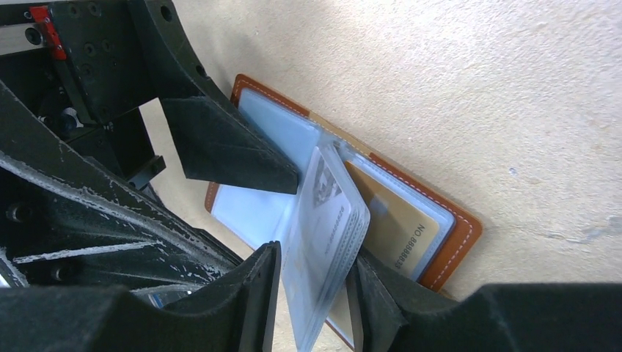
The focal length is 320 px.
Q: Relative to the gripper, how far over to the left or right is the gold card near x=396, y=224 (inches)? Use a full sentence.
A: I need to move sideways to line up with the gold card near x=396, y=224, and the move is 1.5 in right.
